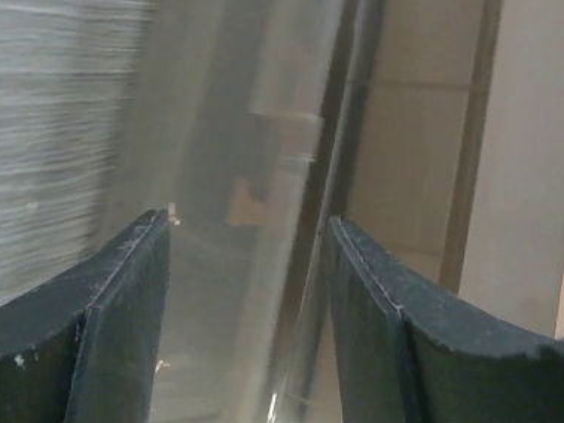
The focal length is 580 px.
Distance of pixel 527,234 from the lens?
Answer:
0.290 metres
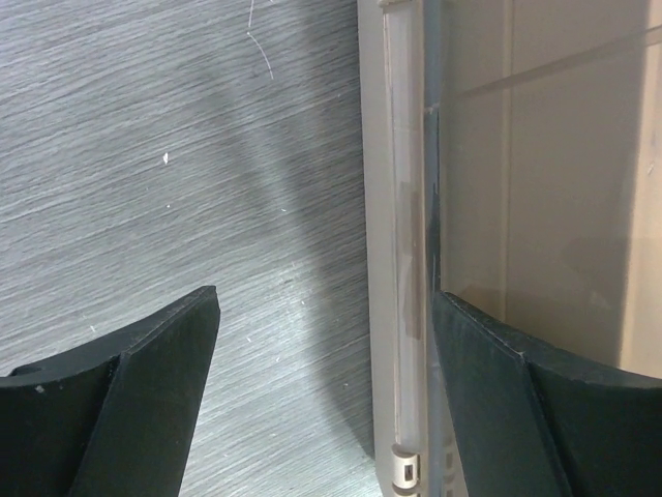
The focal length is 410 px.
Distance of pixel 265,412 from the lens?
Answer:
0.280 metres
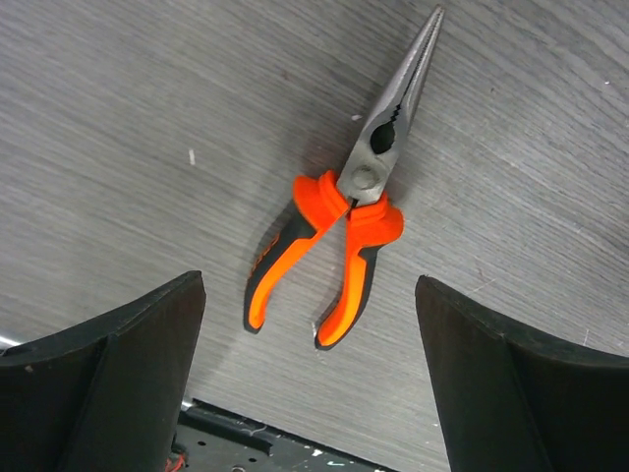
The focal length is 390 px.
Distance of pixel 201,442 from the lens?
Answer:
0.280 metres
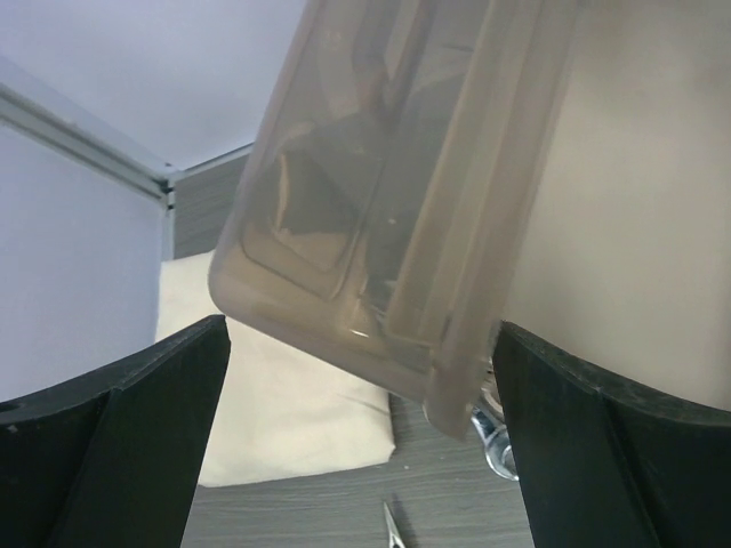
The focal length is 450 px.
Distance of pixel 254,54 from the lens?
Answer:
0.493 metres
